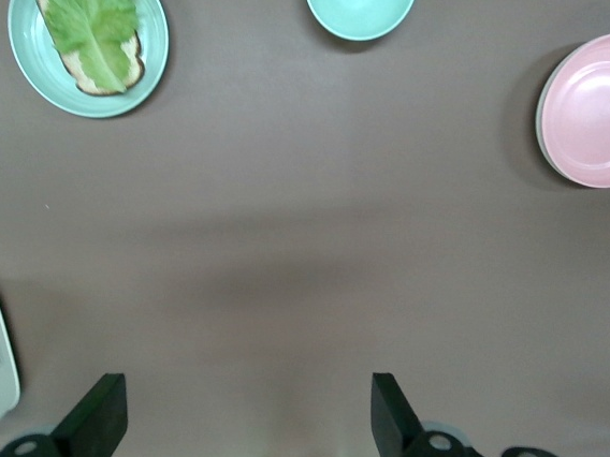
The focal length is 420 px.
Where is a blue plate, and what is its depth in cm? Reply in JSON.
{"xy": [360, 1], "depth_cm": 52.0}
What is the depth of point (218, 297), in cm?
62.5
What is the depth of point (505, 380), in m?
0.664
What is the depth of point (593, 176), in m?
0.570
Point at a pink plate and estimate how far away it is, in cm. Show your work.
Location: (577, 124)
Endpoints: (577, 49), (577, 181)
Apparent size = 181 - 49 = 132 px
Physical size ~ 17.2 cm
Depth = focal length * physical size / apparent size = 420 * 17.2 / 132 = 54.7 cm
